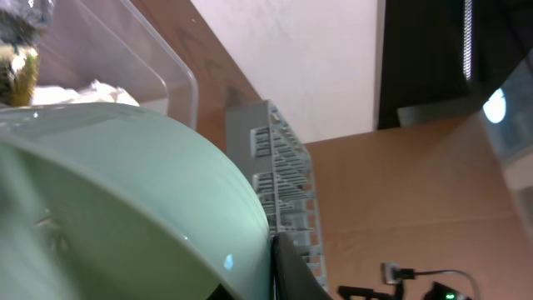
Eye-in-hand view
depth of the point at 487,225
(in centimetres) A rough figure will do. It's about 94 centimetres away.
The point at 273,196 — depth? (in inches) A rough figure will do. Its depth is about 20 inches.
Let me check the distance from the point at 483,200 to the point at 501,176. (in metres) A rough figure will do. I get 0.11 metres.
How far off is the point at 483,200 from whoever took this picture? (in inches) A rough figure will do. Maybe 38 inches.
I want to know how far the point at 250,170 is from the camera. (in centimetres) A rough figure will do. Roughly 53 centimetres.
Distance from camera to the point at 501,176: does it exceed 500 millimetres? yes
